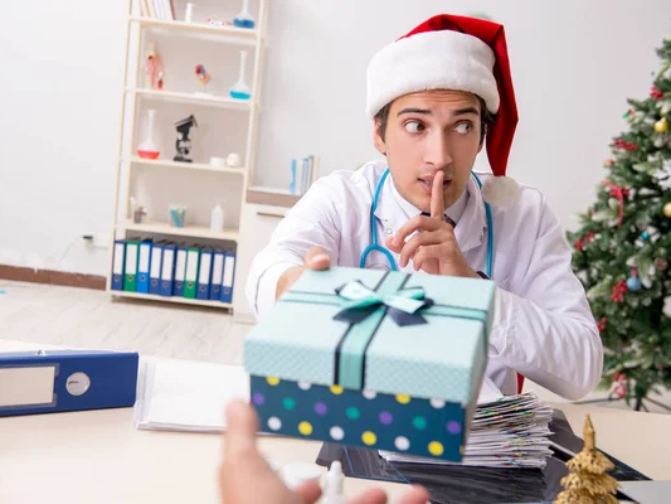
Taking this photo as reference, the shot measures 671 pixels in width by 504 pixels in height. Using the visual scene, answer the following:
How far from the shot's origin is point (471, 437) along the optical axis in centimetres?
102

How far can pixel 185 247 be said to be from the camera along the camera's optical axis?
4.38 metres

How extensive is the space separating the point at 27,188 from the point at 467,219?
154 inches

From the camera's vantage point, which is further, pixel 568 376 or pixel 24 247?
pixel 24 247

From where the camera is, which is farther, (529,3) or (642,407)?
(529,3)

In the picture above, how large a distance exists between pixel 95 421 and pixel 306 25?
12.2 feet

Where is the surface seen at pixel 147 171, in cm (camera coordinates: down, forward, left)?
(-52, 458, 122)

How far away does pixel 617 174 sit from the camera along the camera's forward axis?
324 cm

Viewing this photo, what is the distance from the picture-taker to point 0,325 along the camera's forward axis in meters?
3.58

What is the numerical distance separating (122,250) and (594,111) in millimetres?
3035

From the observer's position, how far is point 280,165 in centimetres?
454

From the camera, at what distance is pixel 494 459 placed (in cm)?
103

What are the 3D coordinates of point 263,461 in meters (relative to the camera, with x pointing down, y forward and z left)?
(0.12, 0.41, 0.04)

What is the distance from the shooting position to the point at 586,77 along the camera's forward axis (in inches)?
172

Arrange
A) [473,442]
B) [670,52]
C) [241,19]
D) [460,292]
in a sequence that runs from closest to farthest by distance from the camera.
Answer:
[460,292], [473,442], [670,52], [241,19]

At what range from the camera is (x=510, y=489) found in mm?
962

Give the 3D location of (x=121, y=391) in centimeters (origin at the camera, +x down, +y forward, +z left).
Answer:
(22, 112, 34)

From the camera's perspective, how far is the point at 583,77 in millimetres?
4376

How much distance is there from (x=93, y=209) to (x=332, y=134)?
5.36ft

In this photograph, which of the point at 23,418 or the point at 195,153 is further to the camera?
the point at 195,153

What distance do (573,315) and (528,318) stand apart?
0.28m

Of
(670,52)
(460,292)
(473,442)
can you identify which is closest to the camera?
(460,292)

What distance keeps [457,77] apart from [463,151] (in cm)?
12
